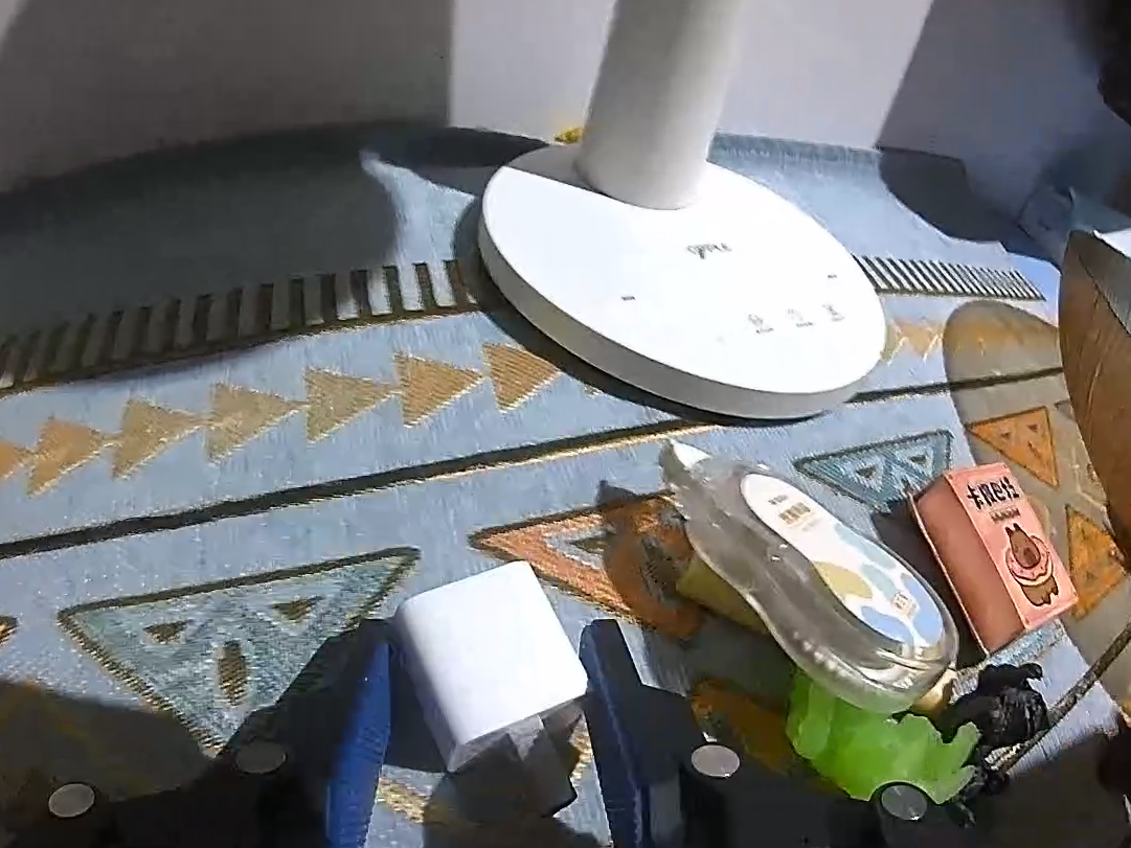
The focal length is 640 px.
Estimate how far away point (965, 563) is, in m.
0.14
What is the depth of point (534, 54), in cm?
23.8
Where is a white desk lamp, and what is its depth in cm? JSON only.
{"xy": [674, 272], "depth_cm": 19.7}
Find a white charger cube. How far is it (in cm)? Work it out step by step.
Position in the image: (493, 663)
Endpoints: (418, 693), (567, 638)
Size in the image = √((567 - 418)² + (693 - 638)²) = 159 px
Physical size ≈ 2.7 cm
Depth = focal length × physical size / size in the image = 640 × 2.7 / 159 = 10.9 cm
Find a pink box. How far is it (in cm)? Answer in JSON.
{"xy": [981, 526], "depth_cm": 14.2}
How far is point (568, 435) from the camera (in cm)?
17.1
